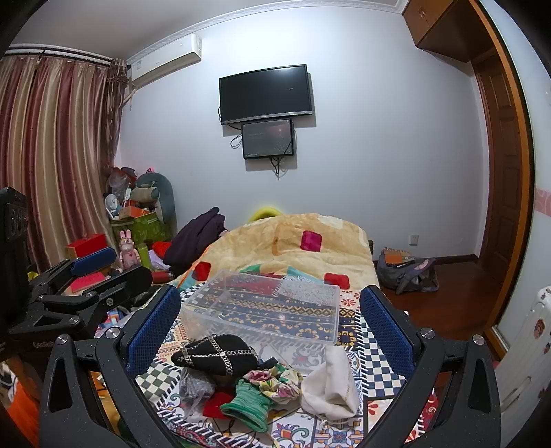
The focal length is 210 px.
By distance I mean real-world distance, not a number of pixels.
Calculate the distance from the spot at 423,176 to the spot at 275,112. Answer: 1.31 metres
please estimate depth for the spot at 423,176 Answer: 1.38 metres
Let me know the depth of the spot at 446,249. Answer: 1.48 metres
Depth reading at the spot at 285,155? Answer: 1.53 metres
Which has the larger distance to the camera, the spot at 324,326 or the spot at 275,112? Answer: the spot at 275,112
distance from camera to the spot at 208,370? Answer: 0.22 metres
